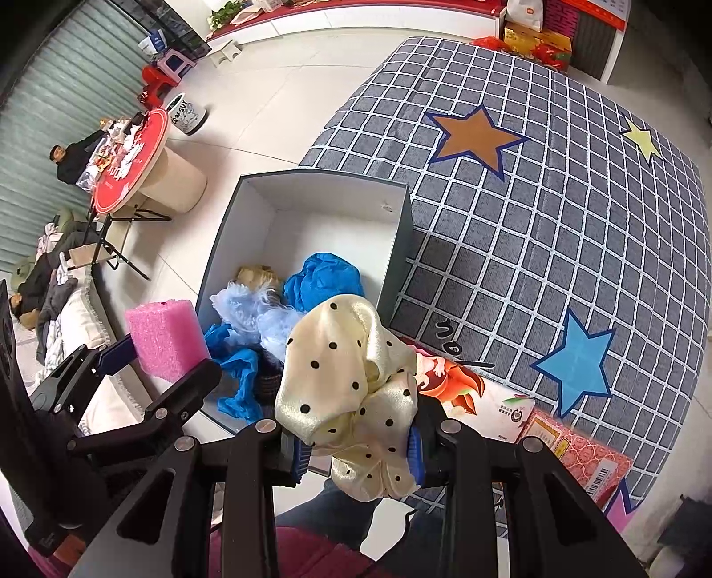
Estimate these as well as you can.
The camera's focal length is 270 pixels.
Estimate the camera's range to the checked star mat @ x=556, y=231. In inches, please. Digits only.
10.8
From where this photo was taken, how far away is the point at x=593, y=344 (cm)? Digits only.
24.2
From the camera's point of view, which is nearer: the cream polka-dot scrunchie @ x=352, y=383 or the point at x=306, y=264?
cream polka-dot scrunchie @ x=352, y=383
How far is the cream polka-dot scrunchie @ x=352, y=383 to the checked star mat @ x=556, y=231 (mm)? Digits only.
335
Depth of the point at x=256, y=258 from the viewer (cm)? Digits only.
36.0
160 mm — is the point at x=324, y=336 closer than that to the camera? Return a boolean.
True
